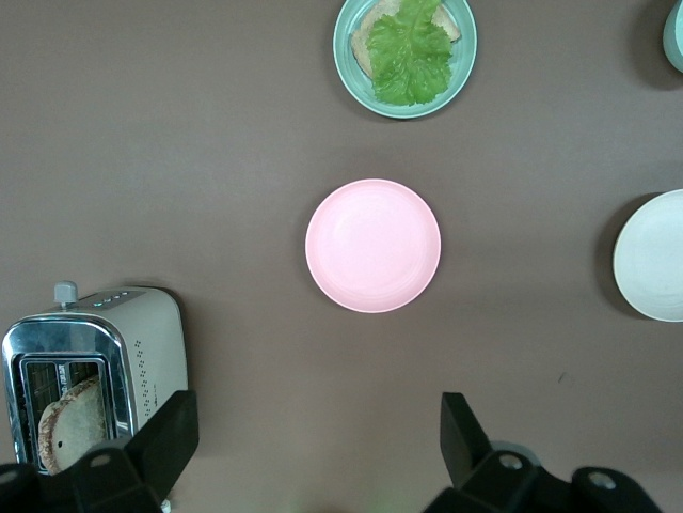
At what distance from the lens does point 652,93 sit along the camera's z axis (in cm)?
59.3

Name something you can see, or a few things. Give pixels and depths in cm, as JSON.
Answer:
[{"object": "beige plate", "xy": [653, 255], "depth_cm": 61.1}, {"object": "pale pink plate", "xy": [372, 244], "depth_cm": 63.0}]

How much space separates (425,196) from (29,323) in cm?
53.4

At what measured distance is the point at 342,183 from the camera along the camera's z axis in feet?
2.033

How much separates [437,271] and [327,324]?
0.189 metres

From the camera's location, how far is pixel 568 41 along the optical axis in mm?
585

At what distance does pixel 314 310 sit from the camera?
25.55 inches

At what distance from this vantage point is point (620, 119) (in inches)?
23.58

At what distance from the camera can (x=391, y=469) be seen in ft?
2.251

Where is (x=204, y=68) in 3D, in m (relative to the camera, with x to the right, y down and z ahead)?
(-0.204, -0.279, 0.597)

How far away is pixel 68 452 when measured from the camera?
0.470 metres

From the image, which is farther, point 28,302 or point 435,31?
point 28,302

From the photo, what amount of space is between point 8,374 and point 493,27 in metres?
0.775

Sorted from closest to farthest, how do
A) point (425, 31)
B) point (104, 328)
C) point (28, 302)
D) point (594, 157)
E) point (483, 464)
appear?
1. point (483, 464)
2. point (104, 328)
3. point (425, 31)
4. point (594, 157)
5. point (28, 302)

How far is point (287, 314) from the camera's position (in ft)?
2.135

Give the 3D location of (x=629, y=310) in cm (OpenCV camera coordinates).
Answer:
(44.4, 7.7, 64.0)

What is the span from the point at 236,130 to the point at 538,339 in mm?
564

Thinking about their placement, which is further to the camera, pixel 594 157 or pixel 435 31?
pixel 594 157
